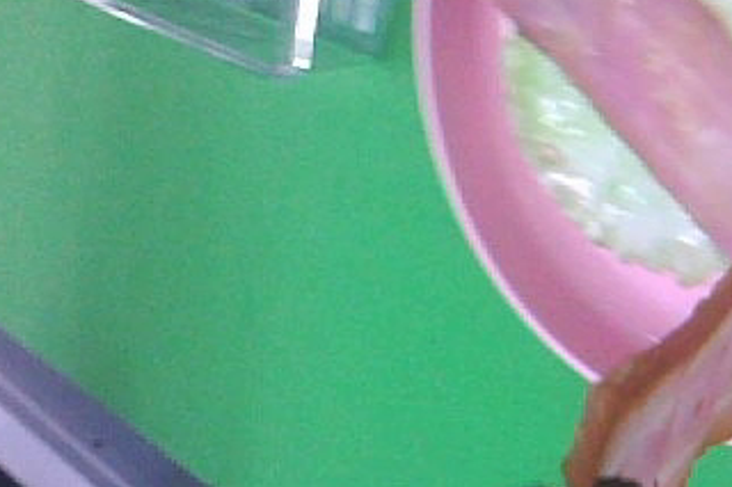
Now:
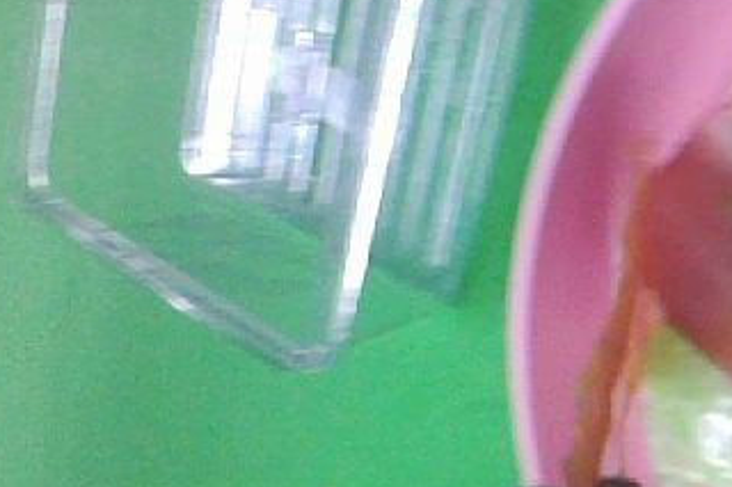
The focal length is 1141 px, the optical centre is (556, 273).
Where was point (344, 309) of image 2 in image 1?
[303, 47]
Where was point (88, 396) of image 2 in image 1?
[87, 168]
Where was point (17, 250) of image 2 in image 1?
[17, 56]
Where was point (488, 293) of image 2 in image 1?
[398, 47]
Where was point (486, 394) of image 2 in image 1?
[400, 120]
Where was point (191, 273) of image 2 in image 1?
[184, 36]
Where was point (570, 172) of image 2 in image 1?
out of view
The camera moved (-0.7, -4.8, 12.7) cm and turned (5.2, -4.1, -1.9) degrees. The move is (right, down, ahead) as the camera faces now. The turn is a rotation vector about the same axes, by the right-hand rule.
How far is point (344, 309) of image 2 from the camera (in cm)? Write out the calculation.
Match in image 1: (303, 47)
Lens distortion: small
With the camera's turn undone = (303, 47) rotated by (-5.2, 4.1, 1.9) degrees = (396, 149)
Shift in y = 149 - 309 = -160 px
Pixels from centre = 149 - 273 = -124 px
Depth = (focal length * move down - pixels from centre * move ahead) / shift = (1141 * (-4.8) - (-124) * 12.7) / (-160) = (-5476.8 - (-1574.8)) / (-160) = -3902 / (-160) = 24.4 cm
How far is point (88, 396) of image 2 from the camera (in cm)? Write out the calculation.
Match in image 1: (87, 168)
Lens distortion: small
With the camera's turn undone = (87, 168) rotated by (-5.2, 4.1, 1.9) degrees = (184, 260)
Shift in y = 260 - 396 = -136 px
Pixels from centre = 260 - 273 = -13 px
Depth = (focal length * move down - pixels from centre * move ahead) / shift = (1141 * (-4.8) - (-13) * 12.7) / (-136) = (-5476.8 - (-165.1)) / (-136) = -5311.7 / (-136) = 39.1 cm
